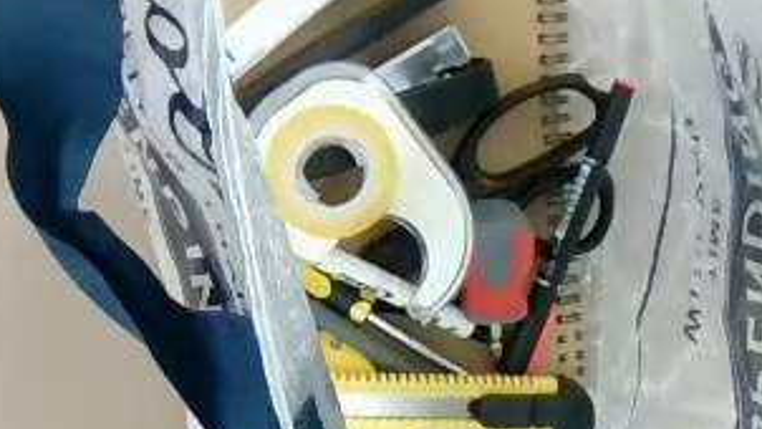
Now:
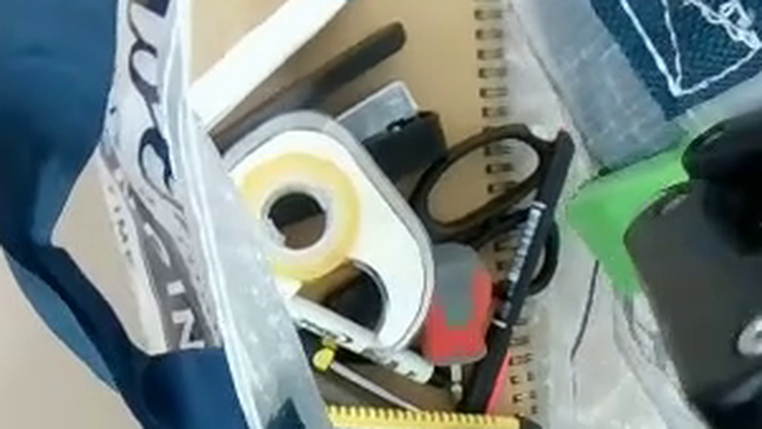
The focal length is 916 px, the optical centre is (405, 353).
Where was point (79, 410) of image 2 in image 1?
[87, 349]
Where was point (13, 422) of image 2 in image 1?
[18, 360]
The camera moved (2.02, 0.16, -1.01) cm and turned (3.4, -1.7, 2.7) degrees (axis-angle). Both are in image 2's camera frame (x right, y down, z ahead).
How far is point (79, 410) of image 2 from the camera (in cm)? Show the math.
Same point in image 1: (87, 349)
Lens distortion: too large to triangulate
Depth ~ 37.7 cm
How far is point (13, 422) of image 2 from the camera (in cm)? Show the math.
Same point in image 1: (18, 360)
Lens distortion: too large to triangulate
Depth ~ 37.3 cm
